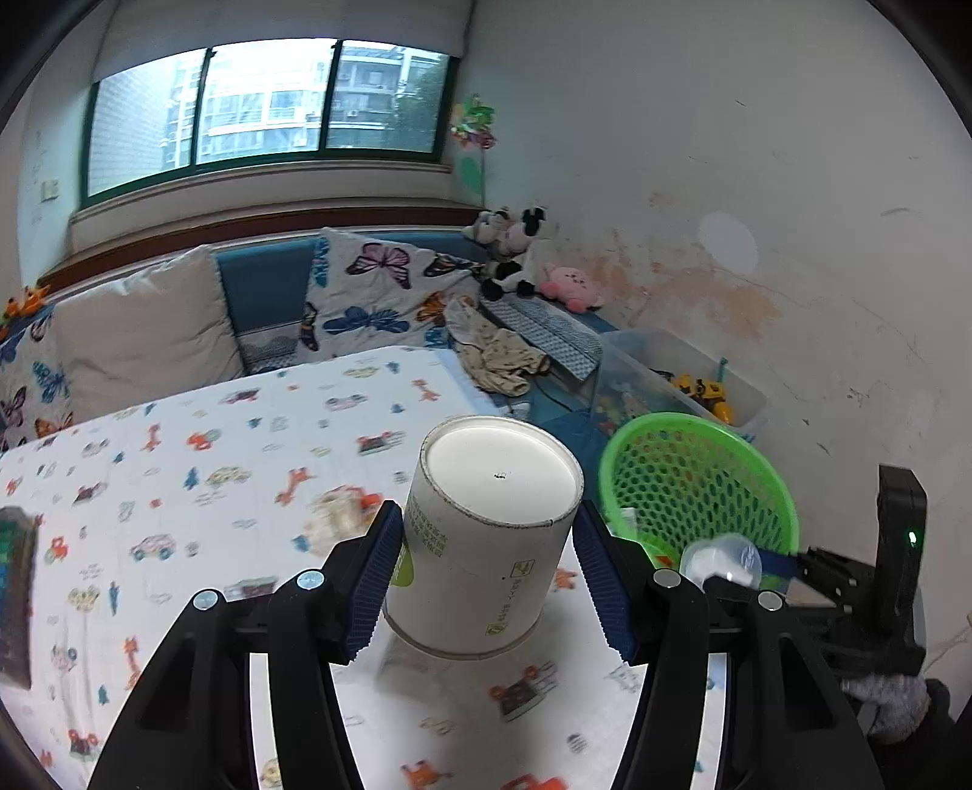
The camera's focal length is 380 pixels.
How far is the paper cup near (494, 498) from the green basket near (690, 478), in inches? 19.2 in.
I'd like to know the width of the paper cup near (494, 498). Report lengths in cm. 5.0 cm.
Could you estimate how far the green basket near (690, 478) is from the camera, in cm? 48.1 cm.
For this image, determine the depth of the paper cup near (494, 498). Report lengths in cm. 10.3 cm.
